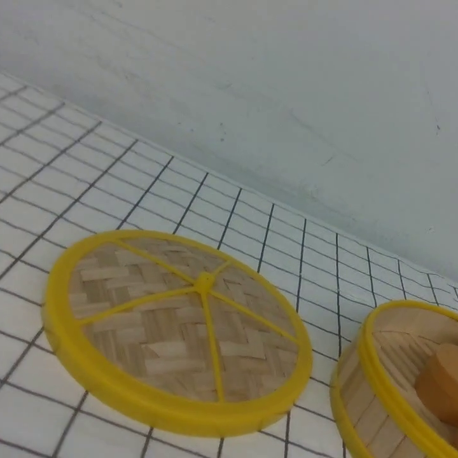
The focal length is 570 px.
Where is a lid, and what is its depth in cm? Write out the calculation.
Location: (174, 326)
Edges: (50, 286), (304, 384)
Size in the image = √((304 − 50)² + (384 − 286)²) = 272 px
Physical size ≈ 20.8 cm
Distance = focal length × physical size ÷ size in the image = 570 × 20.8 ÷ 272 = 43.6 cm
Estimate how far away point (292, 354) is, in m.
0.482
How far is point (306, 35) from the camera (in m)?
0.684
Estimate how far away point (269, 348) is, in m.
0.466
